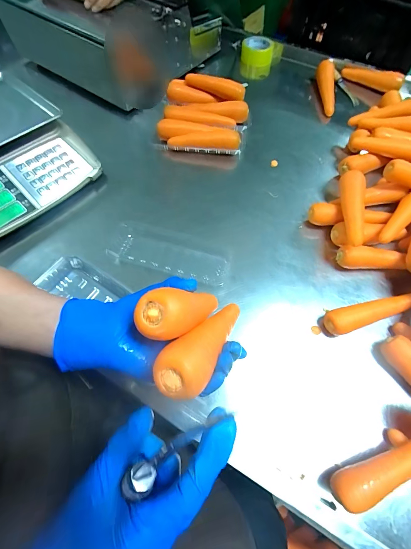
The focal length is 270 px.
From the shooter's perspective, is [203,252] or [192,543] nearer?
[192,543]

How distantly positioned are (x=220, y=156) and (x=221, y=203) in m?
0.16

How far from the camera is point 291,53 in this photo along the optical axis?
2.873ft

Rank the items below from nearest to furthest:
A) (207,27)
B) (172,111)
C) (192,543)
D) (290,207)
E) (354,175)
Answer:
(192,543)
(354,175)
(290,207)
(172,111)
(207,27)

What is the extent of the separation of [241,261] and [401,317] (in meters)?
0.30

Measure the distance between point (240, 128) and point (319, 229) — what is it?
347mm

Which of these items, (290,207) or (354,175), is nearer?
(354,175)

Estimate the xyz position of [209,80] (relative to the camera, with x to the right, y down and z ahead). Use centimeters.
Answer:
(1.2, -51.2, 70.9)

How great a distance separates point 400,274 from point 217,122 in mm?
553

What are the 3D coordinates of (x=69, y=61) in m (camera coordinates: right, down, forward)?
(-0.407, -0.638, 0.801)

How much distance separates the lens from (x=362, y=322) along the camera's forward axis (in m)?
0.45

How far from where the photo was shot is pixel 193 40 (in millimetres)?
800

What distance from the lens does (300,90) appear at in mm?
864

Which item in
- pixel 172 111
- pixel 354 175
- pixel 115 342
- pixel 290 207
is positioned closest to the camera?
pixel 115 342

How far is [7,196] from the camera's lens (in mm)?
531

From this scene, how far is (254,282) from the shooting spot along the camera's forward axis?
19.90 inches

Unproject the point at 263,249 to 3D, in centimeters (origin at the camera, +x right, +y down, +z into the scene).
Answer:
(11.9, -5.1, 54.4)

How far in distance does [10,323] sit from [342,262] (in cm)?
52.6

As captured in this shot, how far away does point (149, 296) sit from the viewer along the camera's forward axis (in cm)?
22.6

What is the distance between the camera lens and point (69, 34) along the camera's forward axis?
0.64 metres

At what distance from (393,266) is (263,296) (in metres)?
0.26

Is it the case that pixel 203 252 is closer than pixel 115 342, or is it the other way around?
pixel 115 342

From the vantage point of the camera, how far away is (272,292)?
0.50m
